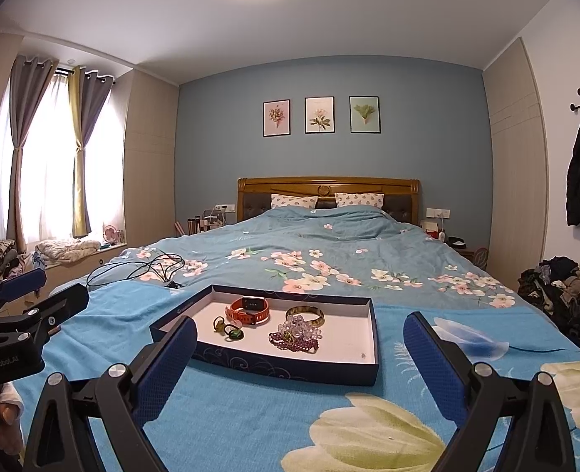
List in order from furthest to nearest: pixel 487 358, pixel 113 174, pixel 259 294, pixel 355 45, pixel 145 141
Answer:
1. pixel 145 141
2. pixel 113 174
3. pixel 355 45
4. pixel 259 294
5. pixel 487 358

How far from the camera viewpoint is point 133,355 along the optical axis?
0.894ft

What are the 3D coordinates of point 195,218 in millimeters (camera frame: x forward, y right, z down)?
(2724, -1054, -201)

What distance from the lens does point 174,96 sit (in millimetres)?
2679

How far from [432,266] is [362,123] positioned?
5.941 feet

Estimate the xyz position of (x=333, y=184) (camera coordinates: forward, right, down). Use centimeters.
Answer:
(237.1, 40.9, -49.1)

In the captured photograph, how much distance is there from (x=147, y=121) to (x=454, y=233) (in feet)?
11.50

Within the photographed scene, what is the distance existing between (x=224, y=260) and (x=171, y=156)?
95.48 inches

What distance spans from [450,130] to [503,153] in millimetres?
599

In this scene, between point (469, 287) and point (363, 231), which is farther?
point (363, 231)

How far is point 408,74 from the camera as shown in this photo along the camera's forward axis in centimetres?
205.2

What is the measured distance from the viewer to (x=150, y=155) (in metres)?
2.49

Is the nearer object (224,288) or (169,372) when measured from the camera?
(169,372)

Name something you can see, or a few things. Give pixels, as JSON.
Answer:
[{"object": "purple bead strand", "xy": [293, 341]}]

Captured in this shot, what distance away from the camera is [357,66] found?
7.160ft

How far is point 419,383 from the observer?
0.23 metres

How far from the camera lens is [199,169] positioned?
111.41 inches

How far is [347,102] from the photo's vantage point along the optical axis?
7.486 feet
